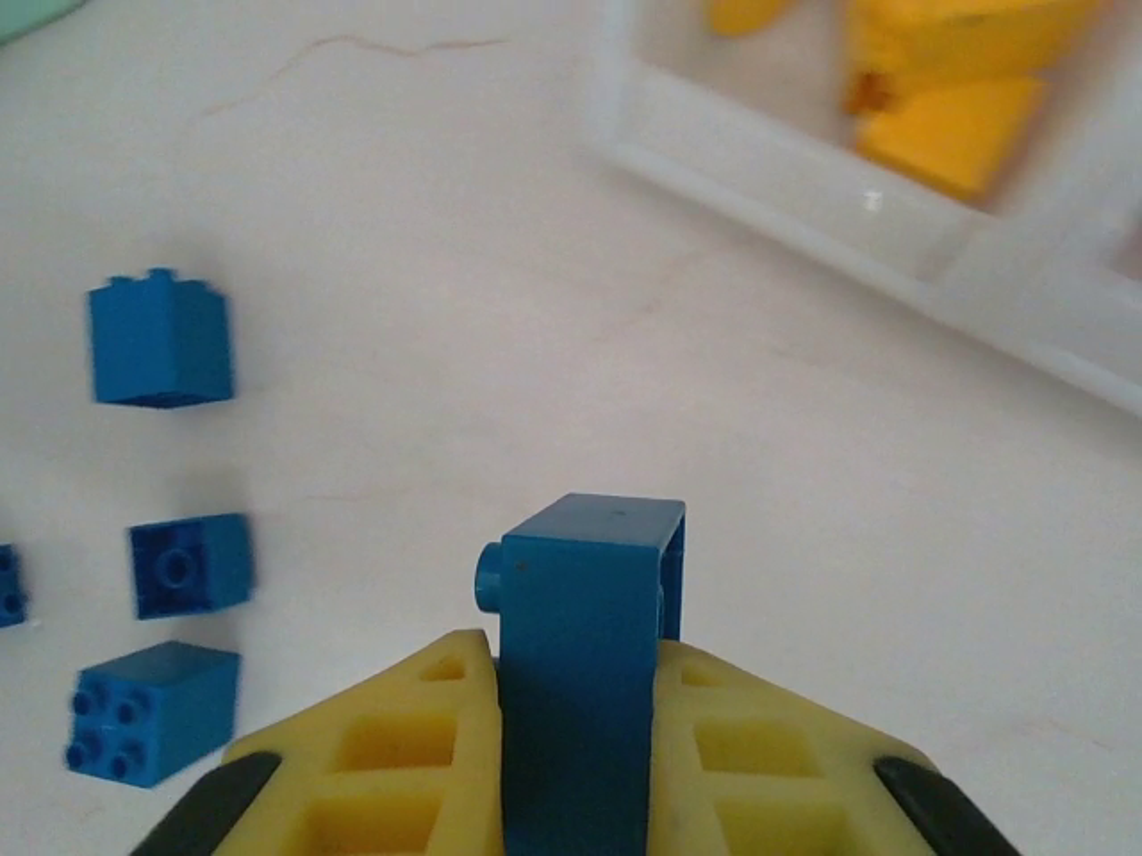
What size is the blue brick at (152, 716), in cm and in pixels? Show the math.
Real span ≈ 4.9 cm
Opposite edges: (143, 785), (162, 643)
Span in the image = √((162 - 143)² + (785 - 643)²) = 143 px
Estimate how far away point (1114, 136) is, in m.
0.137
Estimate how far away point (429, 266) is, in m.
0.242
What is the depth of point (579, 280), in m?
0.231
